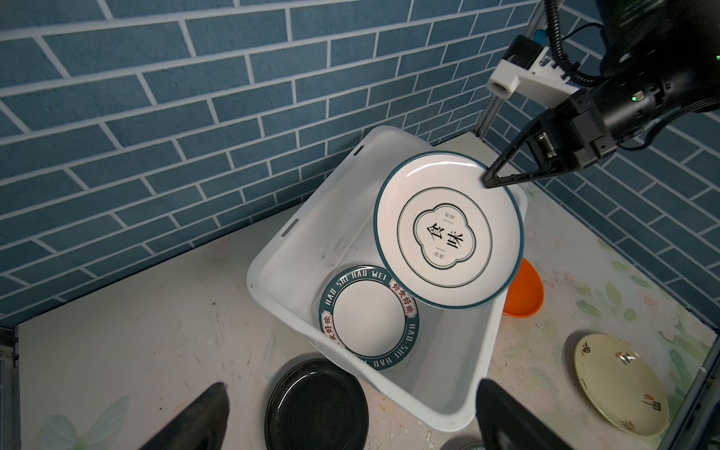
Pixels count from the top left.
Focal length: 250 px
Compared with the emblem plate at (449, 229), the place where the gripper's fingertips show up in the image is lower.
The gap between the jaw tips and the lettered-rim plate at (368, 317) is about 36.6 centimeters.
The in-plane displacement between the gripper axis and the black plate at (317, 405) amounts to 4.6 centimeters to the left and 28.7 centimeters down.
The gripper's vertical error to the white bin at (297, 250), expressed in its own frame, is 9.5 centimeters down.
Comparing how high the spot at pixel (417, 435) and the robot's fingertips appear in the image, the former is lower.
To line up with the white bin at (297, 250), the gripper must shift left.
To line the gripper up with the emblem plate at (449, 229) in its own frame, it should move 12.3 centimeters to the right and 3.2 centimeters down.
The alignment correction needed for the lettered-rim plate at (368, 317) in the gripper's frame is 3.7 centimeters to the right and 22.2 centimeters down.
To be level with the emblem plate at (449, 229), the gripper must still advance 21.7 centimeters.
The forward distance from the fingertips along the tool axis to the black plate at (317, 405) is 18.1 centimeters.
